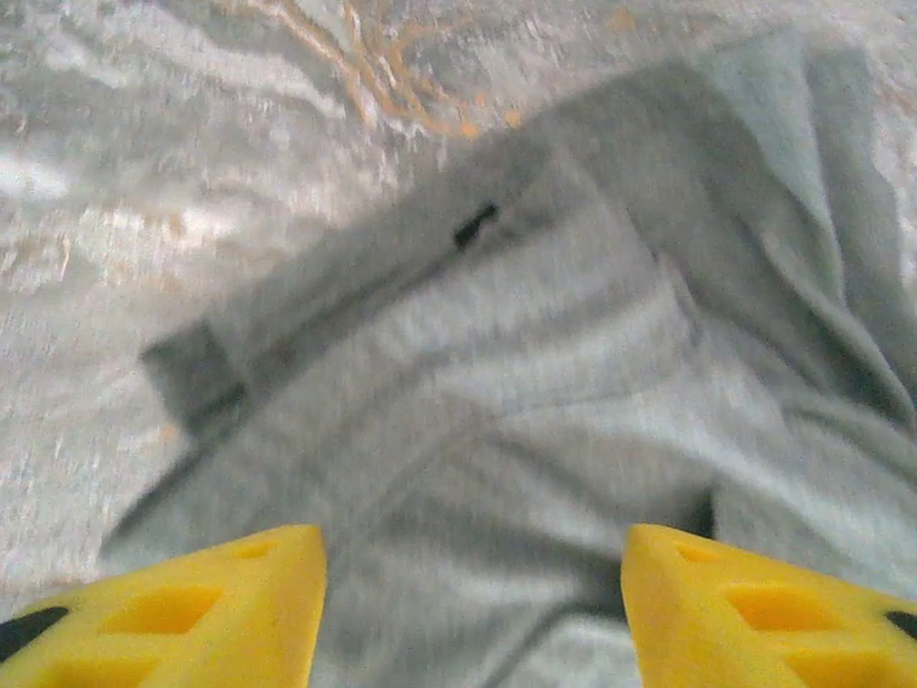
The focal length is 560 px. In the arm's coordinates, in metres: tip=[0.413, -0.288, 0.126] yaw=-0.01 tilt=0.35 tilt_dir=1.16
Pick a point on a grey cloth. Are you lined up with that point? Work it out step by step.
Grey cloth: pixel (545, 359)
Going straight down, the gripper lands at: (436, 430)
Offset right in the picture ≈ 0.033 m
Offset up in the picture ≈ 0.021 m
Picture right, in the arm's axes = (cos(yaw), sin(yaw)) = (cos(-0.01), sin(-0.01)) = (1.000, -0.010)
Picture up, in the arm's axes = (-sin(yaw), cos(yaw)) = (0.010, 1.000)
Move = offset right × picture right + offset up × picture up = 0.033 × (1.000, -0.010) + 0.021 × (0.010, 1.000) = (0.033, 0.021) m
Target = tip + move = (0.413, -0.288) + (0.033, 0.021) = (0.446, -0.267) m
Length of the move = √(0.033² + 0.021²) = 0.039 m
Lined up (within 0.02 m)? 0.039 ≥ 0.02, so no
